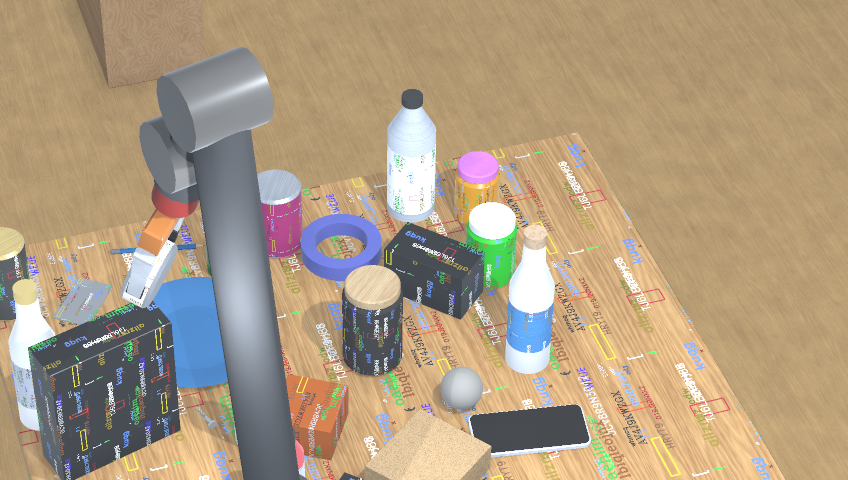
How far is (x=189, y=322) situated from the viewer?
3.096 metres

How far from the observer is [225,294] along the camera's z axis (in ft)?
7.767

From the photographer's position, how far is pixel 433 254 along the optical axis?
121.93 inches

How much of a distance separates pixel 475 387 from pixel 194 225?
0.540 meters

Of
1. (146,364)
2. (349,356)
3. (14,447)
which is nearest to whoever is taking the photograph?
(146,364)

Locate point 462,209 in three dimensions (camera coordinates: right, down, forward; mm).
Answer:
(55, -44, 3234)

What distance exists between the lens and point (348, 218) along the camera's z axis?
3.229 meters

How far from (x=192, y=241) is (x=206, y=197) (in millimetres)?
930

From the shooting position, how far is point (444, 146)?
14.978 ft

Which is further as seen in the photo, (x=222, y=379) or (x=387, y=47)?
(x=387, y=47)

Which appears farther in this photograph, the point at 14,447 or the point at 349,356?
the point at 14,447

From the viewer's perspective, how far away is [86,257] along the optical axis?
319.5 centimetres

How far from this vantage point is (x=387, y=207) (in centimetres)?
327.7

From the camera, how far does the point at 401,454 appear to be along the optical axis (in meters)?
2.870

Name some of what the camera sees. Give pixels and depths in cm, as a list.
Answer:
- card (82, 301): 312.8 cm

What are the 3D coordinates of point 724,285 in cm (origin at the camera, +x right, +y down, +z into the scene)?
(57.1, 8.6, 427.5)

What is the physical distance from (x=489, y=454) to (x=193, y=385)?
16.21 inches

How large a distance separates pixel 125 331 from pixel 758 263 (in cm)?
182.7
